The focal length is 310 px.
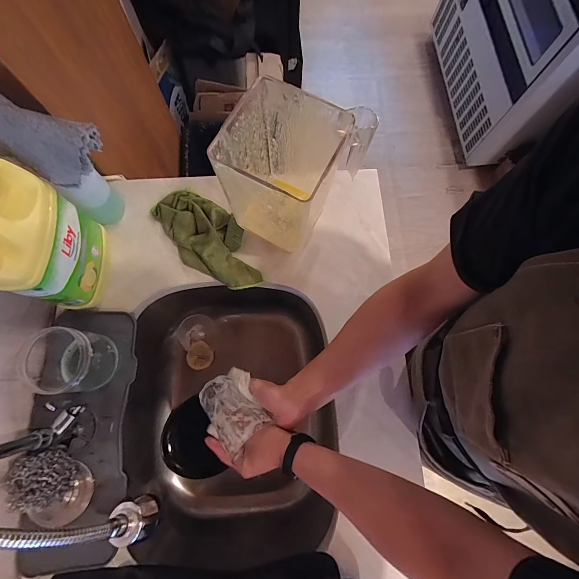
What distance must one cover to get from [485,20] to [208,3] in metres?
1.225

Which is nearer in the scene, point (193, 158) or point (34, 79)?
point (34, 79)

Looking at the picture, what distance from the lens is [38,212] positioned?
389 millimetres

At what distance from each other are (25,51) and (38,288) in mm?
313

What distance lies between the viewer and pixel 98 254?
1.627ft

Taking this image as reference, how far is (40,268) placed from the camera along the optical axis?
1.280 ft

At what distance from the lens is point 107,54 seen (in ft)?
2.025

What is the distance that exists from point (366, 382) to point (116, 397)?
414 mm

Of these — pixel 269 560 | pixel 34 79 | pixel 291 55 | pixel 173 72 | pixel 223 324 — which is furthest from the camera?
pixel 291 55

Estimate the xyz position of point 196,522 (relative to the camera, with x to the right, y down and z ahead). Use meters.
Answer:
(-0.180, 0.451, 0.598)

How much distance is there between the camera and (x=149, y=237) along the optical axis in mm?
577

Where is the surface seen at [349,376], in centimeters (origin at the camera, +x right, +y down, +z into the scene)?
(8.6, 12.4, 44.1)

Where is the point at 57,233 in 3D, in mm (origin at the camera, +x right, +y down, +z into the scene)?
(-311, -75, 414)

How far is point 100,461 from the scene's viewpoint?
474 mm

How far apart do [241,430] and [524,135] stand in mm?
1728

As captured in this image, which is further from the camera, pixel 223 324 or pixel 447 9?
pixel 447 9

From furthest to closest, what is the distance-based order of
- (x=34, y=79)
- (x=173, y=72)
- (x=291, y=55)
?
(x=291, y=55) > (x=173, y=72) > (x=34, y=79)

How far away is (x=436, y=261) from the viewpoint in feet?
1.224

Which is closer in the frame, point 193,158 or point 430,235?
point 193,158

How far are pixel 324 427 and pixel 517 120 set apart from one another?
1.467m

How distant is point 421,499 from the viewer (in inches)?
13.65

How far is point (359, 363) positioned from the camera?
1.427ft

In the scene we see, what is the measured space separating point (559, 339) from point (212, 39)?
3.775ft
